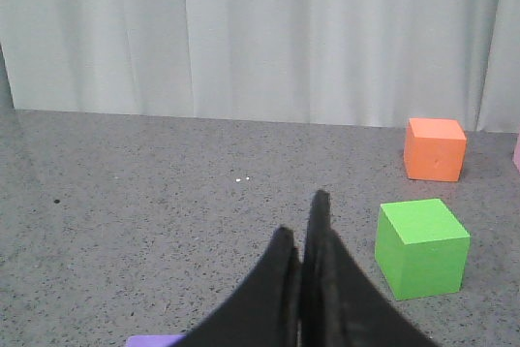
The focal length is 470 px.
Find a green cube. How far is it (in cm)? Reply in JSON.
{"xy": [422, 241], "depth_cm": 39.4}
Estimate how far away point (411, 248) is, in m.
0.39
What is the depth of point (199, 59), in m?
0.72
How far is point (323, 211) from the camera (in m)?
0.12
